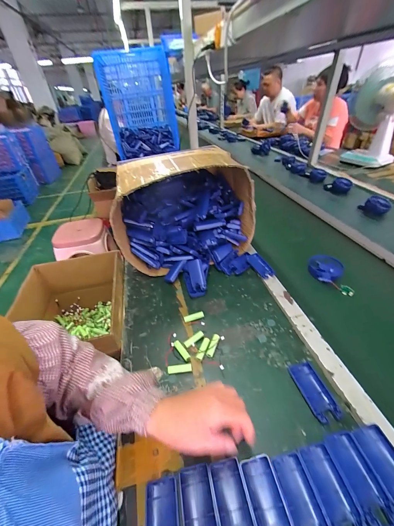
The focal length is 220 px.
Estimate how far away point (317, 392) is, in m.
0.392
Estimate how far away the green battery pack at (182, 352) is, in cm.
48.7
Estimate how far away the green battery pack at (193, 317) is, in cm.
55.1
